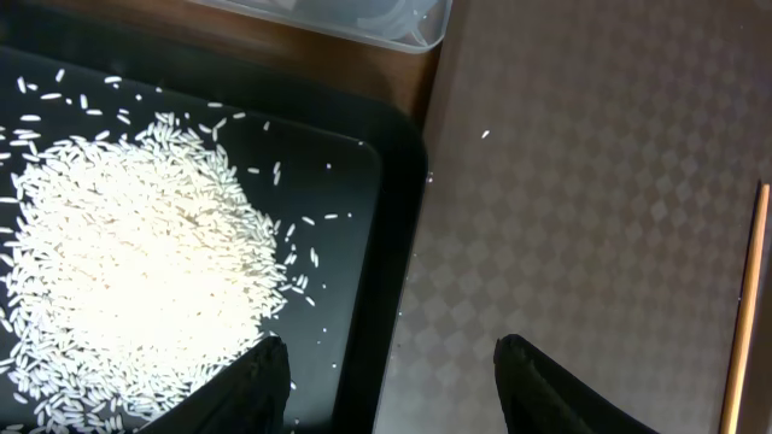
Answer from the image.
- What's the lateral misalignment of the black tray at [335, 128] relative to the jaws?
(A) 2.6 cm left
(B) 2.6 cm right
- (A) 2.6 cm left
- Tool tip moves 18 cm along its heading. Still short of the black tray afterwards?
(A) No
(B) Yes
- (A) No
- Give the vertical distance between the gripper's pointing direction and the black tray in the hand-mounted camera view.
(A) 2.6 cm down
(B) 2.6 cm up
- (B) 2.6 cm up
